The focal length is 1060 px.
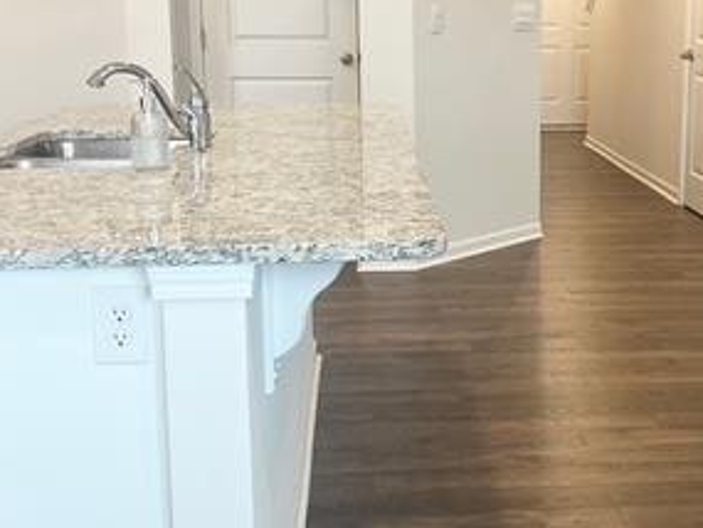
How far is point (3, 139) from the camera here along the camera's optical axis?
9.27 feet

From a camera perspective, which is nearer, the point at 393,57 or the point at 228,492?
the point at 228,492

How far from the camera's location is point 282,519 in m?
2.15

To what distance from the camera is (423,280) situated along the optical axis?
15.5 ft

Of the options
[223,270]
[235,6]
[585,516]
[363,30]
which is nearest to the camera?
[223,270]

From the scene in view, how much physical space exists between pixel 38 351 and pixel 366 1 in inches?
132

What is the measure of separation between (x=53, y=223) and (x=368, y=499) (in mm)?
1334

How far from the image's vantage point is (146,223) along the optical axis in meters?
1.58

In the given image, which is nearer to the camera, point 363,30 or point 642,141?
point 363,30

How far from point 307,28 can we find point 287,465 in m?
3.66

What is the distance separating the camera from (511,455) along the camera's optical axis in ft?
9.48

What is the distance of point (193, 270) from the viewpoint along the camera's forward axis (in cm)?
149

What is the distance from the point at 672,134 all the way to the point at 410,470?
14.1ft

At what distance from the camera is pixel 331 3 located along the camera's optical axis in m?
5.55

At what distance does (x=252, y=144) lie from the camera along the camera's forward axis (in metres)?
2.47

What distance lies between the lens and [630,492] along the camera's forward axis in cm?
264

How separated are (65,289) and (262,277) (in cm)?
29

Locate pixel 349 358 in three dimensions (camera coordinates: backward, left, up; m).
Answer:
(-3.71, 0.00, -0.33)

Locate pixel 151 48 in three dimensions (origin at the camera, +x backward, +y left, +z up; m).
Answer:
(-4.64, 0.84, 0.93)

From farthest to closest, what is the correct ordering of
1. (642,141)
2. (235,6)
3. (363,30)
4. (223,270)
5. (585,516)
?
(642,141) → (235,6) → (363,30) → (585,516) → (223,270)

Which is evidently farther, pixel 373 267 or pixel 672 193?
pixel 672 193

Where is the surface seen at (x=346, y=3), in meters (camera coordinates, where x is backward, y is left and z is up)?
(-5.55, 0.02, 1.37)

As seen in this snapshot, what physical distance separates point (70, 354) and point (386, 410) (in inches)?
69.4
